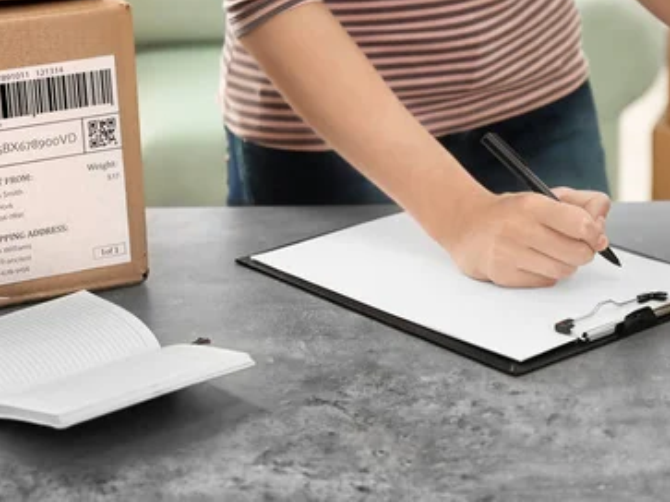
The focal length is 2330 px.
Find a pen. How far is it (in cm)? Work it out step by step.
Position in the image: (528, 176)
Edge pixels: (484, 135), (619, 264)
Size in pixels = √((619 - 484)² + (264 - 135)²) = 187 px
Real size ≈ 13.5 cm
Distance from the camera = focal length × real size / size in pixels = 2330 × 13.5 / 187 = 168.2 cm
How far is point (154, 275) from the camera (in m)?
1.648
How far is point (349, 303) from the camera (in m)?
1.576
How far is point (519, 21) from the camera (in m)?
1.971
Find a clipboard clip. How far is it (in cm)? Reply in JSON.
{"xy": [617, 318], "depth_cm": 153.1}
